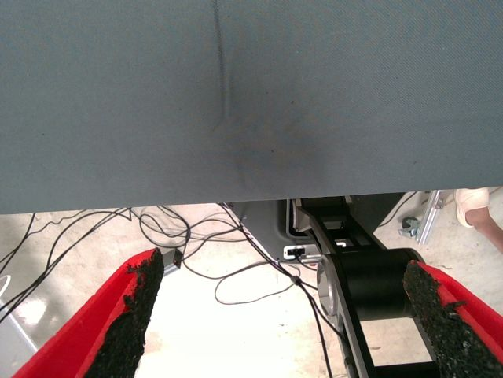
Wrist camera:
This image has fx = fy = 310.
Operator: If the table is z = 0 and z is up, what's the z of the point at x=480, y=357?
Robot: It's 6.8 inches up.
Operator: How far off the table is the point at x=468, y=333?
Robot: Its height is 6.7 inches.
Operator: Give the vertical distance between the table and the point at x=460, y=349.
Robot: Its height is 6.6 inches.
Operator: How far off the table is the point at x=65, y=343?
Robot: It's 6.6 inches up.
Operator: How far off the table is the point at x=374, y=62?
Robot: It's 0.0 inches up.
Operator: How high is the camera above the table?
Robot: The camera is at 8.1 inches.
